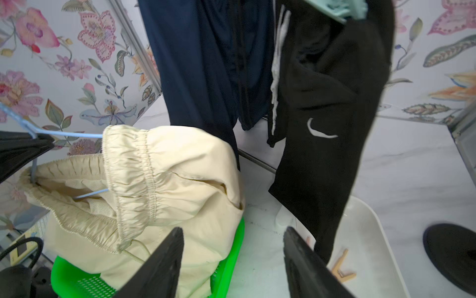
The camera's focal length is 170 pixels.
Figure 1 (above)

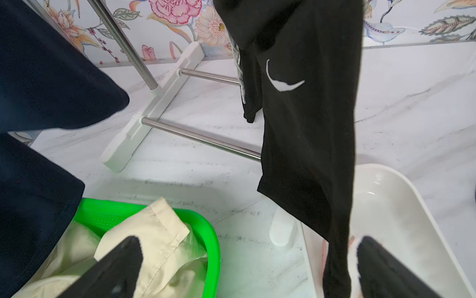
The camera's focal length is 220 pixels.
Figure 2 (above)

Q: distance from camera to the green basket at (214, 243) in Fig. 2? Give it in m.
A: about 0.290m
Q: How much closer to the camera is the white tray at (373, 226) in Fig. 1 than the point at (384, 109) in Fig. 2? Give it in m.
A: 0.092m
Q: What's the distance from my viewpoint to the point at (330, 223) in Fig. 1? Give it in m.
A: about 0.193m
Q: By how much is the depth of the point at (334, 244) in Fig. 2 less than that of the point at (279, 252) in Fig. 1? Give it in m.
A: 0.232m
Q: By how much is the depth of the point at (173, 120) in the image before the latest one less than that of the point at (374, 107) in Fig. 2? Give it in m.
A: 0.093m
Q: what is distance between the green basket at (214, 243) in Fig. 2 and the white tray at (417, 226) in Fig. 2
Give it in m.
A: about 0.272m
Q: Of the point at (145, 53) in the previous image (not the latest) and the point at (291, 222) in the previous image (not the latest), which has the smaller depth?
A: the point at (291, 222) in the previous image (not the latest)
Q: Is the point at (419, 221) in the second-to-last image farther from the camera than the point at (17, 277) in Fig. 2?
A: yes
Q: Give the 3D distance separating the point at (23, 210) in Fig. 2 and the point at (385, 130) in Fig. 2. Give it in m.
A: about 0.571m
